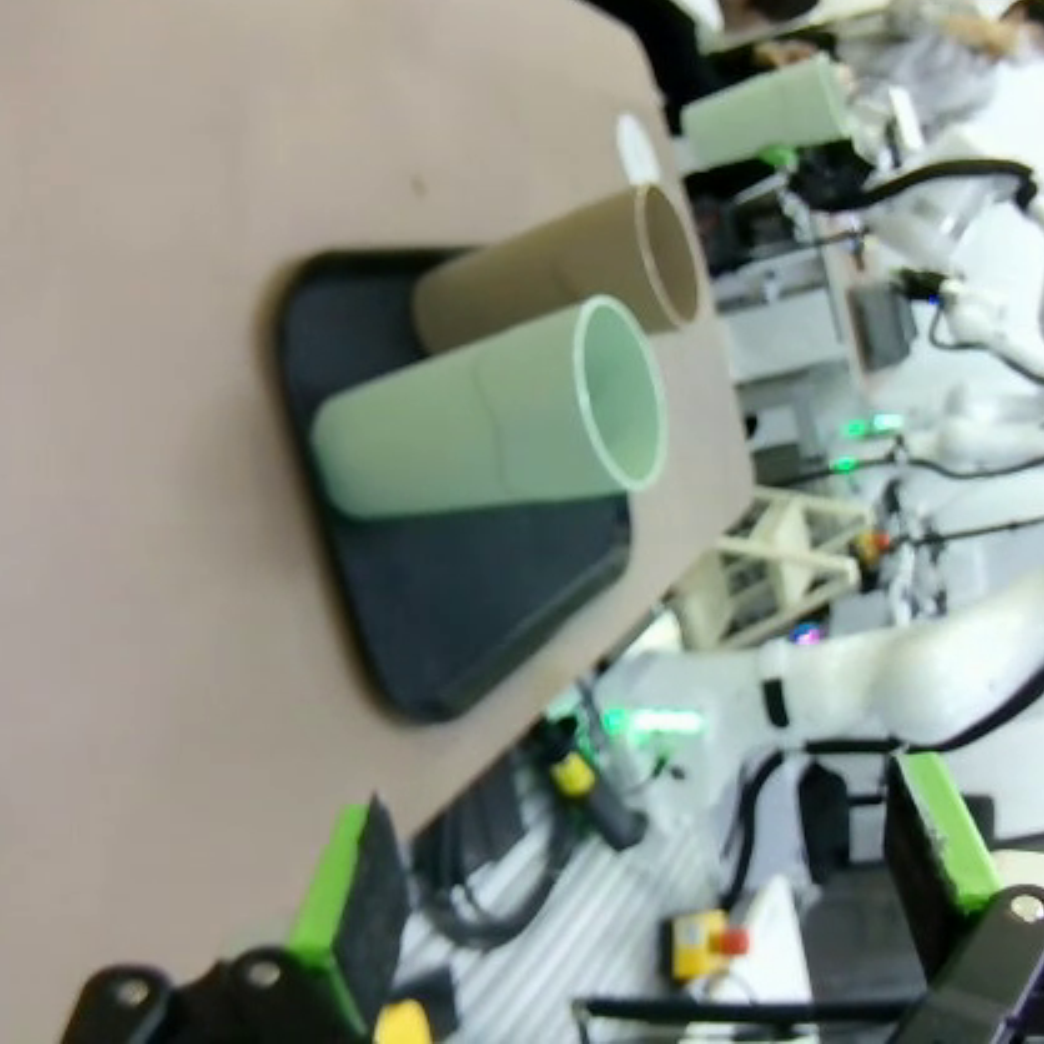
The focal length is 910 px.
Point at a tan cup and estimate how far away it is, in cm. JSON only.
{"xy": [623, 246], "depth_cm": 46.9}
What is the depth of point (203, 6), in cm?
41.2
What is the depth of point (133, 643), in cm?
33.2
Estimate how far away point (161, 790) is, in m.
0.326
